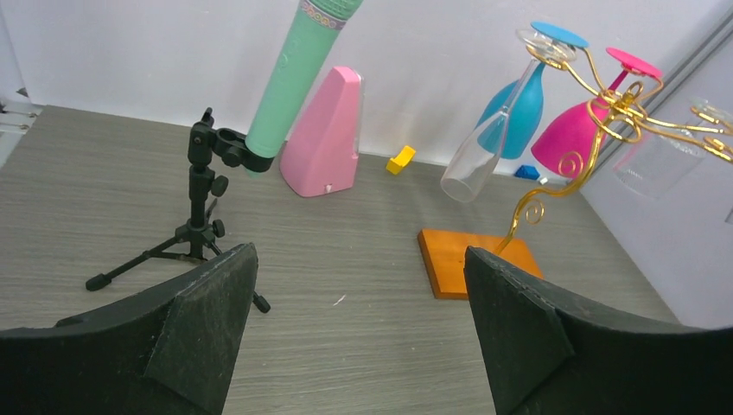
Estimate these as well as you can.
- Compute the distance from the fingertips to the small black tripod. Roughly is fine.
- 234 mm
